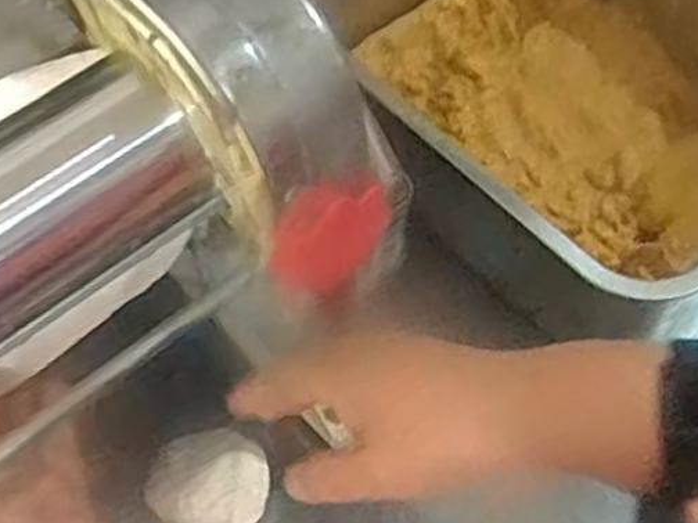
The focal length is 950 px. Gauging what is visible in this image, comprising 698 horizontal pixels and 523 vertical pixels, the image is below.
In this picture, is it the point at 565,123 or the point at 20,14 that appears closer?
the point at 20,14

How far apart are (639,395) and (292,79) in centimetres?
16.9

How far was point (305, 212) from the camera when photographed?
0.324 metres

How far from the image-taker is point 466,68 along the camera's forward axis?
643mm

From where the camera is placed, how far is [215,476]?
1.919 feet

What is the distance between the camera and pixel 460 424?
0.361 metres

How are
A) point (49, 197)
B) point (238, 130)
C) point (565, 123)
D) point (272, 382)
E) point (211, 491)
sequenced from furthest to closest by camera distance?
point (565, 123) > point (211, 491) > point (272, 382) > point (49, 197) > point (238, 130)

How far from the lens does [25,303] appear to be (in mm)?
380

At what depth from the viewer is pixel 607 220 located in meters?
0.577

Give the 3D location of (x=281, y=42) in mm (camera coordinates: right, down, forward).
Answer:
(-21, -72, 323)

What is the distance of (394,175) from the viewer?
0.406m

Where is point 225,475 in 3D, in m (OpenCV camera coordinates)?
(-0.075, 0.132, 0.587)

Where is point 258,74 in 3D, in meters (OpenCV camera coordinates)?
(-0.029, -0.061, 0.318)

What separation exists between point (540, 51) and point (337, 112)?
394 mm

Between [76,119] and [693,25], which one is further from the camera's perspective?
[693,25]

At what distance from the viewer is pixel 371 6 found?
0.702 meters

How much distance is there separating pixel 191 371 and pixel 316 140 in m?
0.322

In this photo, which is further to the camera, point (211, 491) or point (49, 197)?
point (211, 491)

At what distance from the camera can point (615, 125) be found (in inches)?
26.22

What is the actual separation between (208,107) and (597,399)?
6.88 inches

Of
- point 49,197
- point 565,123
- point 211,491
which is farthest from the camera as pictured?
point 565,123

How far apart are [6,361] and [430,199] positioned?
0.328 metres

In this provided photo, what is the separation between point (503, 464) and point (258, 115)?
156 mm
